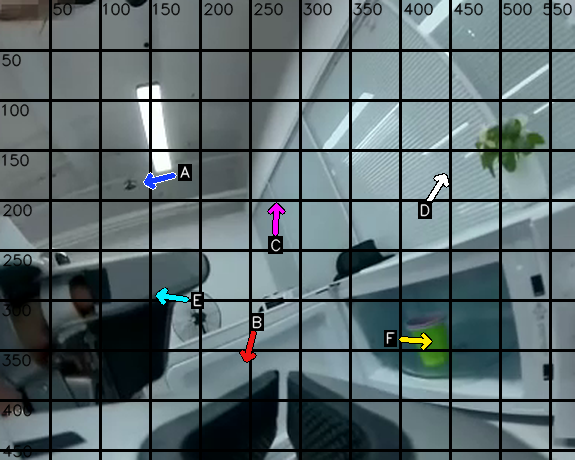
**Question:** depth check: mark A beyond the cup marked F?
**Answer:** Yep.

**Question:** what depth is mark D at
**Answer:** About 94.4 cm.

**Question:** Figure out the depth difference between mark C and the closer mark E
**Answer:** About 263.9 cm.

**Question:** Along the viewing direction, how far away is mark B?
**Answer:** About 30.0 cm.

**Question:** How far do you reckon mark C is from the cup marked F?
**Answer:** About 253.3 cm.

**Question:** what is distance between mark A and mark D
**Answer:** About 387.0 cm.

